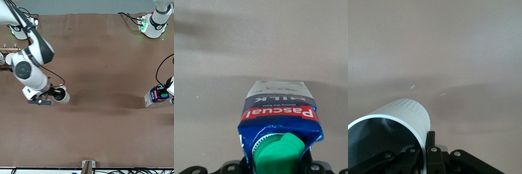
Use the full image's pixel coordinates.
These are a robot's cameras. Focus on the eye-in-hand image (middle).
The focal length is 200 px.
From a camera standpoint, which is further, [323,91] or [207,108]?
[207,108]

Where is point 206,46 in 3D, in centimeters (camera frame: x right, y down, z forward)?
(-10.7, -8.0, 41.0)

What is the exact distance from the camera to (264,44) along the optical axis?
1.293ft

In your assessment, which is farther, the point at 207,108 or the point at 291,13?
the point at 207,108

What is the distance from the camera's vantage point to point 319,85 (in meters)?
0.394

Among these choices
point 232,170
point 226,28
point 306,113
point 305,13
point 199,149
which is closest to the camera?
point 232,170

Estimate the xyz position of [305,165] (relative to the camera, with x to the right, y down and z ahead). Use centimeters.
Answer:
(2.8, 5.0, 12.1)

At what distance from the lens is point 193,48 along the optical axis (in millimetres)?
414

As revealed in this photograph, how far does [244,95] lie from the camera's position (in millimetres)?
418

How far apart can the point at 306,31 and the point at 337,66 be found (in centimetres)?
9.6

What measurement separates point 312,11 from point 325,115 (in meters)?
0.213

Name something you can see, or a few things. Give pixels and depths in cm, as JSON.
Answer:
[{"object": "milk", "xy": [281, 113], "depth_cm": 14.6}]

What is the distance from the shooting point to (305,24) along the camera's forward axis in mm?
376

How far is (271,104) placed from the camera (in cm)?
16.7

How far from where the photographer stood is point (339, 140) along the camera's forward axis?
0.409m

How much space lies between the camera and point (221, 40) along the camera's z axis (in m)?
0.404

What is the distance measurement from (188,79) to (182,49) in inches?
2.34

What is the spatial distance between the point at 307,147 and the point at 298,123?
17 millimetres
